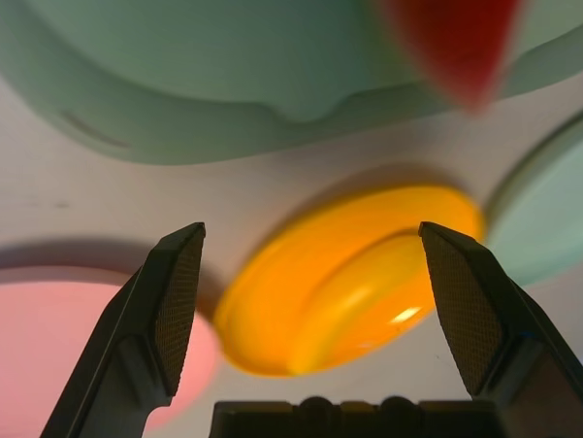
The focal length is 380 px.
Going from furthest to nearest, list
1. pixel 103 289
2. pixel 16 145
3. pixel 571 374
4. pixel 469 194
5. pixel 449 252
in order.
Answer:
pixel 469 194 > pixel 103 289 > pixel 16 145 > pixel 449 252 > pixel 571 374

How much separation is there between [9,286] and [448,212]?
10.26 inches

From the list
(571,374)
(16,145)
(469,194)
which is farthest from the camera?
(469,194)

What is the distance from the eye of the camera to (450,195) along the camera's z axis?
25.4 centimetres

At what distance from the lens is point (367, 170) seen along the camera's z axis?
0.725ft

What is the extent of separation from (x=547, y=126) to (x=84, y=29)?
269 millimetres

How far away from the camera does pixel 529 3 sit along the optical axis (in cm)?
18.3

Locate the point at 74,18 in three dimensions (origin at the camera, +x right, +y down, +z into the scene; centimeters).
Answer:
(-7.5, -6.9, 12.7)

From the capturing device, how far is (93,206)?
0.577 feet

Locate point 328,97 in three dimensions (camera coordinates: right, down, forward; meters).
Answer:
(0.017, -0.057, 0.181)

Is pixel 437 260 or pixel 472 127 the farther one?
pixel 472 127

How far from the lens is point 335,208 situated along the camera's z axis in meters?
0.228

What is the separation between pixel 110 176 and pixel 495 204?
0.265 metres

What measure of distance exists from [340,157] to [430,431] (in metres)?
0.163

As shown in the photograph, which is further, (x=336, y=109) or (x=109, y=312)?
(x=336, y=109)

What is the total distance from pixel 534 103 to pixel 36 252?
0.289 metres

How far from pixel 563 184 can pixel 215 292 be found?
10.76 inches

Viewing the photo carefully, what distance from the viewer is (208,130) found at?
0.560 ft

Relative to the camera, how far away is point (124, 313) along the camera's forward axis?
8.4 centimetres

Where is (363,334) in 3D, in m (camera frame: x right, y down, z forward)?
(0.059, 0.095, 0.318)

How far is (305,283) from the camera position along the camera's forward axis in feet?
0.851

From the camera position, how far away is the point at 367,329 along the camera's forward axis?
0.315 meters

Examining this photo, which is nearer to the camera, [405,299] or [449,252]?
[449,252]
